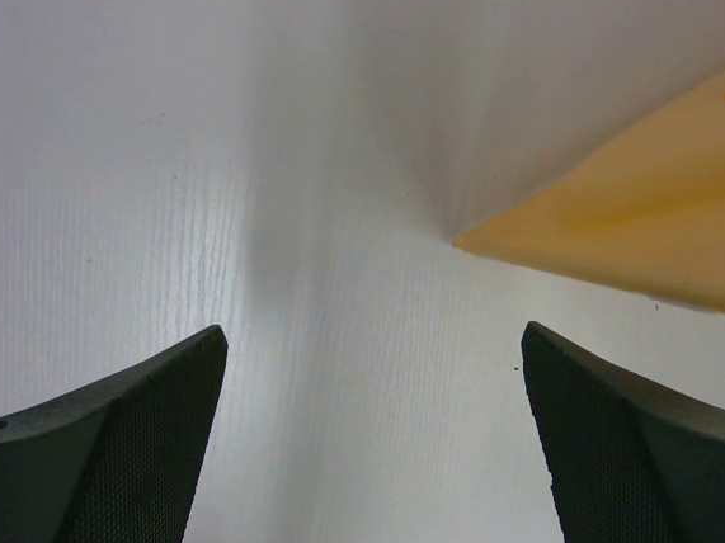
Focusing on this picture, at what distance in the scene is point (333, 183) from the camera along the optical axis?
0.908 feet

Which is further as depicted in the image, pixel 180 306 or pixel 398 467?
pixel 398 467

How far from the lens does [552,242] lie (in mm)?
300

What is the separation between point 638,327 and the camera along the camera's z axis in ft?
1.04

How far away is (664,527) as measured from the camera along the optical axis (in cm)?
7.3

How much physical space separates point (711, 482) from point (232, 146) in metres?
0.25

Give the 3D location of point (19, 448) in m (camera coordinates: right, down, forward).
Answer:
(-0.045, 0.023, 0.065)

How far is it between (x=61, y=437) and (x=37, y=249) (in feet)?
0.74

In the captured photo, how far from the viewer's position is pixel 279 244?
10.88 inches

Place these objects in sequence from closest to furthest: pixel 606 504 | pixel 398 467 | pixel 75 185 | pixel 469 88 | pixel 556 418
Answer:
pixel 606 504
pixel 556 418
pixel 75 185
pixel 469 88
pixel 398 467

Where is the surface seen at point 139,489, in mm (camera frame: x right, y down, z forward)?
(-43, 42, 96)

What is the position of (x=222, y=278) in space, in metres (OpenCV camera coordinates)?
(-0.076, 0.004, 0.274)

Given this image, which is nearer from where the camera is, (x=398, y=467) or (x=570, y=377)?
(x=570, y=377)

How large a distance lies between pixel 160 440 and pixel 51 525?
33 millimetres

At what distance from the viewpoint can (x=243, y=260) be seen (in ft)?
0.90

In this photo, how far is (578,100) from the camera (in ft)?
0.96

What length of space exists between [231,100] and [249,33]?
1.43 inches

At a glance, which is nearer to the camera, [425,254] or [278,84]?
[278,84]

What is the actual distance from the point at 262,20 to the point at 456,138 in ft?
0.40

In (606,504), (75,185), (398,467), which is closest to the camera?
(606,504)

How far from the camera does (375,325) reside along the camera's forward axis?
29.0cm

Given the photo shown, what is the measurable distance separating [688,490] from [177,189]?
0.837 ft

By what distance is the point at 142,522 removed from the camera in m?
0.10
